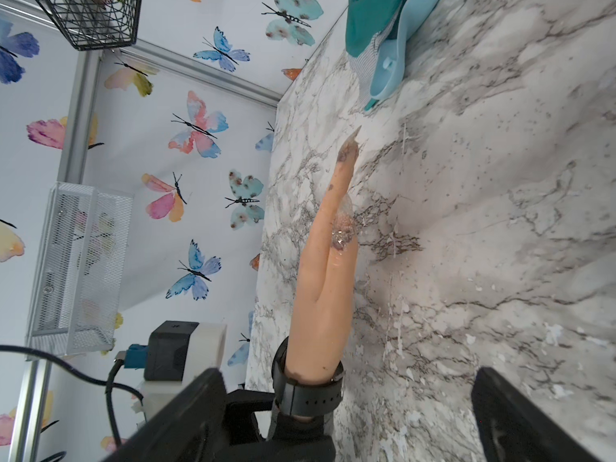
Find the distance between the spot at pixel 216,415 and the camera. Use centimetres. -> It's about 9.9 centimetres away.
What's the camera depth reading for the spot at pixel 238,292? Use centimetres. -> 76.4 centimetres.
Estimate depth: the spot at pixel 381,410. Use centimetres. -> Somewhere near 23.8 centimetres.
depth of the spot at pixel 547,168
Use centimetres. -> Estimated at 13.6 centimetres.
